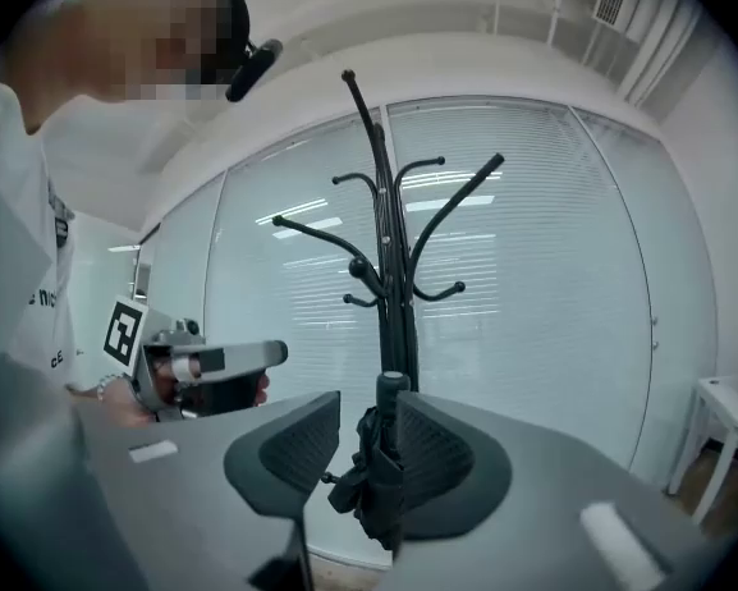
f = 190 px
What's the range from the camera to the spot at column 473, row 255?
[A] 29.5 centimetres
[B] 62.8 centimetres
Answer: [B] 62.8 centimetres
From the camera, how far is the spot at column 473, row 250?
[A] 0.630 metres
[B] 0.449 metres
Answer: [A] 0.630 metres
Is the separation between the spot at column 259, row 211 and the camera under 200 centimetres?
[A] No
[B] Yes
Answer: [B] Yes
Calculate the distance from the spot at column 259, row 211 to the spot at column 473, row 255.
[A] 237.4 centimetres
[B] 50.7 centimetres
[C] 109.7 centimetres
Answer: [C] 109.7 centimetres
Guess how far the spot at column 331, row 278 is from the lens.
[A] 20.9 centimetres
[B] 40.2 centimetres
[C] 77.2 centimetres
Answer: [C] 77.2 centimetres
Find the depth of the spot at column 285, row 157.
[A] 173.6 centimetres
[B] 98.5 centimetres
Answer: [B] 98.5 centimetres
